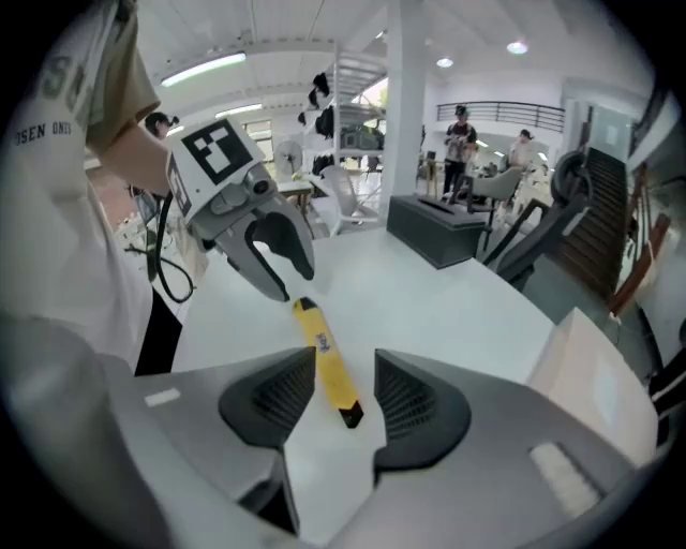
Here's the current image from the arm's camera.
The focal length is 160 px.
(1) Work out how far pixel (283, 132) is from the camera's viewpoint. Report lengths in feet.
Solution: ~8.7 ft
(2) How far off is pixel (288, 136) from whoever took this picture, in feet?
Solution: ~8.9 ft
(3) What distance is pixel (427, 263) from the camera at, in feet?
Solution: ~1.0 ft
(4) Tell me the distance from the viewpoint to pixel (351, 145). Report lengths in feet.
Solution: ~4.1 ft
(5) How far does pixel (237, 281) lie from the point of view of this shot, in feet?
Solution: ~0.9 ft
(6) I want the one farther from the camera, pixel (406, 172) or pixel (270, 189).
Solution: pixel (406, 172)
